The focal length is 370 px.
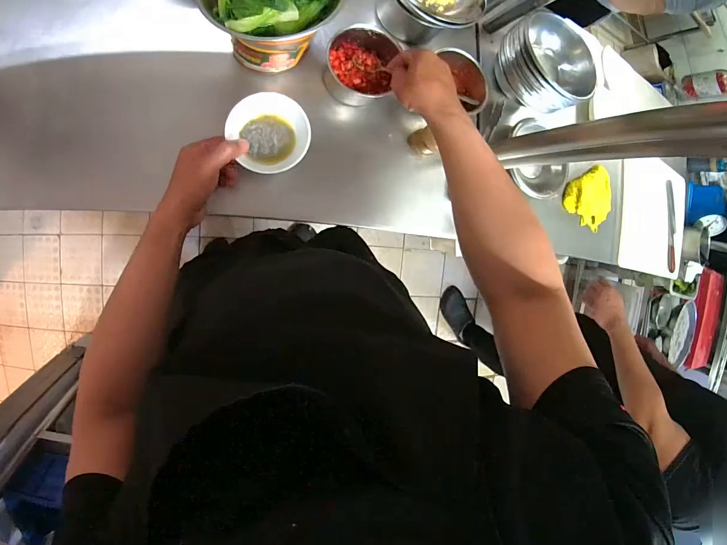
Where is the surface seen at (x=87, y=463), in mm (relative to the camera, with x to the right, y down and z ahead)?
(-222, 159, 213)

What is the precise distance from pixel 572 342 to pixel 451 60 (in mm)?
500

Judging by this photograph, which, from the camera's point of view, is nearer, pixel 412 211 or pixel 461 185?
pixel 461 185

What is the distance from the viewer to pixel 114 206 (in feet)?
3.842

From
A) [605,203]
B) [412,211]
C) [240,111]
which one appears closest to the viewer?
[240,111]

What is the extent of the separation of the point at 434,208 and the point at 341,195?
0.567 feet

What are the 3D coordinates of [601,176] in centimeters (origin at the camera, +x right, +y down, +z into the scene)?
(56.0, -22.3, 71.9)

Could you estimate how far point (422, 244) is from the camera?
1566 mm

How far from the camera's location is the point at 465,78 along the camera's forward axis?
58.0cm

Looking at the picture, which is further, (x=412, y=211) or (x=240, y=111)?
(x=412, y=211)

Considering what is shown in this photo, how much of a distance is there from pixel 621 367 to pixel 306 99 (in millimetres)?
828

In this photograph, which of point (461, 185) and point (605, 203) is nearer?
point (461, 185)

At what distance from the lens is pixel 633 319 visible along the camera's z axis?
1.650m

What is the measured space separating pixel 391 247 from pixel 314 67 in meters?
1.052

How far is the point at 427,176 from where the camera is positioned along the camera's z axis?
64.1 cm

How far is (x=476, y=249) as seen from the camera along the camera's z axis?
1.285ft

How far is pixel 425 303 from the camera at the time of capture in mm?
1619

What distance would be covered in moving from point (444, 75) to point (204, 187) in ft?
1.057

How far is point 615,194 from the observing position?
801mm

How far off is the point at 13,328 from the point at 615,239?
222.4 cm

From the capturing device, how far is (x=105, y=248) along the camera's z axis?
116.8 centimetres

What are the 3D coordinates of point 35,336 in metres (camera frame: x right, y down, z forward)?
(-1.390, 0.270, 1.116)

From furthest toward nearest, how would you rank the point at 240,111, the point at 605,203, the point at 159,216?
the point at 605,203 → the point at 240,111 → the point at 159,216
